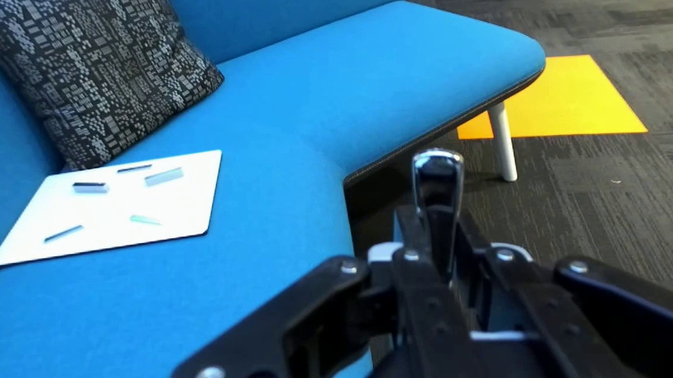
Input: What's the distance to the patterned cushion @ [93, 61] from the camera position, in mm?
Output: 787mm
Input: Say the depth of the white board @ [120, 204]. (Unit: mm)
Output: 699mm
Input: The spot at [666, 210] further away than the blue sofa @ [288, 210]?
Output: Yes
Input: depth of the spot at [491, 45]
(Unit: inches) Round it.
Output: 41in
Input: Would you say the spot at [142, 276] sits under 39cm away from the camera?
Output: No
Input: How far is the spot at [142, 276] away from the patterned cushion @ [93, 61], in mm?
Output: 435mm
